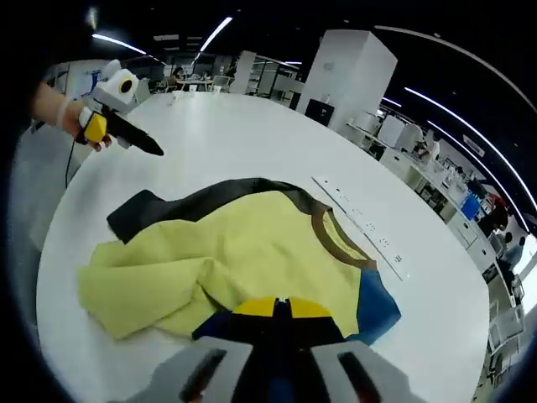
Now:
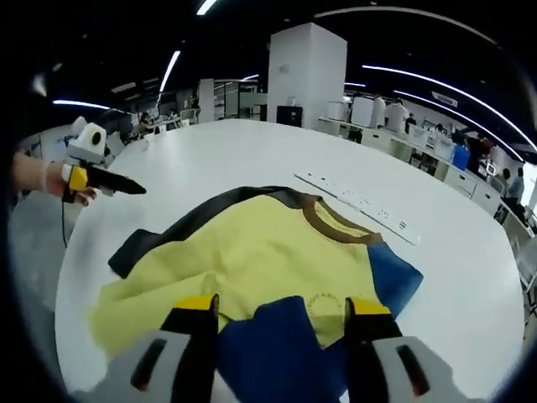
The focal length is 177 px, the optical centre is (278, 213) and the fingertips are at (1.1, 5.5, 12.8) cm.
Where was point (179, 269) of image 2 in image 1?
[181, 248]
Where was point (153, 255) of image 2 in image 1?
[159, 228]
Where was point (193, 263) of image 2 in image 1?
[196, 245]
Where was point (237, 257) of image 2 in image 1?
[240, 250]
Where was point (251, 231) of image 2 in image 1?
[259, 226]
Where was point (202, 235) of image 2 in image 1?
[212, 220]
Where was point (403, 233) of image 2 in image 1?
[396, 267]
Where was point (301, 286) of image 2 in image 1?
[293, 294]
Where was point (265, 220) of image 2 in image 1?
[275, 218]
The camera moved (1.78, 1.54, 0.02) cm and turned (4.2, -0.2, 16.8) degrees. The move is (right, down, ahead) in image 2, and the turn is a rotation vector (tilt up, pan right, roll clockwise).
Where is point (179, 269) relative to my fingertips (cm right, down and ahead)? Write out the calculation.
In image 1: (181, 248)
Lens distortion: significant, but it mostly cancels in the depth
Without the rotation = (181, 248) rotated by (-4.2, 0.2, -16.8) degrees = (196, 289)
Shift in y = 289 − 269 = 20 px
Pixels from centre = 289 − 213 = 76 px
Depth = (focal length × move down − pixels from centre × move ahead) ÷ shift = (177 × 1.54 − 76 × 0.02) ÷ 20 = (272.58 − 1.52) ÷ 20 = 271.06 ÷ 20 = 13.6 cm
Right of the camera ≈ -8.9 cm
Down from the camera ≈ 5.0 cm
From the fingertips = (right, down, depth) − fingertips = (-8.9, 5.0, 13.6) − (1.1, 5.5, 12.8) = (-10.0, -0.5, 0.8) cm
Between the fingers? no
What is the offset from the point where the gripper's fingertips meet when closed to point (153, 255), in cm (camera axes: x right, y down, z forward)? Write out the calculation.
In image 1: (159, 228)
Lens distortion: significant, but it mostly cancels in the depth
Without the rotation = (159, 228) rotated by (-4.2, 0.2, -16.8) degrees = (169, 275)
Shift in y = 275 − 255 = 20 px
Pixels from centre = 275 − 213 = 62 px
Depth = (focal length × move down − pixels from centre × move ahead) ÷ shift = (177 × 1.54 − 62 × 0.02) ÷ 20 = (272.58 − 1.24) ÷ 20 = 271.34 ÷ 20 = 13.6 cm
Right of the camera ≈ -12.0 cm
Down from the camera ≈ 4.0 cm
From the fingertips = (right, down, depth) − fingertips = (-12.0, 4.0, 13.6) − (1.1, 5.5, 12.8) = (-13.1, -1.5, 0.8) cm
Between the fingers? no
